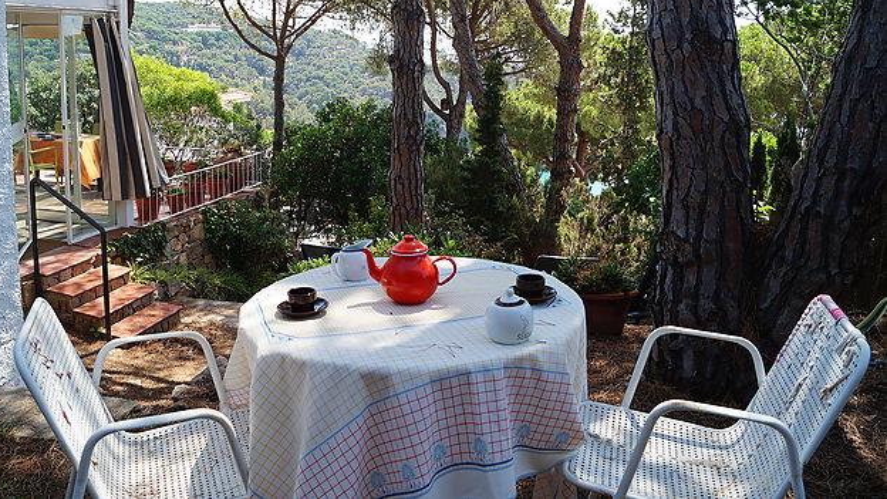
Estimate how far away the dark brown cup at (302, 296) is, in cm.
254.1
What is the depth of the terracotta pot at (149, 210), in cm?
843.0
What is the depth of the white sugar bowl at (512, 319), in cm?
224.6
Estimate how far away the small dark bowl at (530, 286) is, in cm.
266.1
